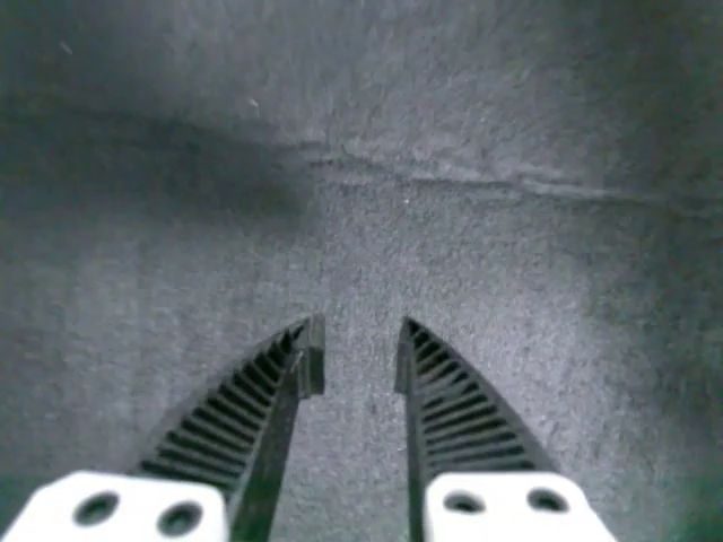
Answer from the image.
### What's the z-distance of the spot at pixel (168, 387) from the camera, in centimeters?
It's 16.8 cm away.

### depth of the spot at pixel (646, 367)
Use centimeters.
I'd say 17.0 cm.

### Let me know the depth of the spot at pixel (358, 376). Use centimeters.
The depth is 16.8 cm.

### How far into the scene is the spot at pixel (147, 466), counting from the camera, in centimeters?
The depth is 8.2 cm.

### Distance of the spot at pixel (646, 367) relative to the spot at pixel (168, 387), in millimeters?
Roughly 157 mm.

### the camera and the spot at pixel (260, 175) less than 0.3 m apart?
Yes

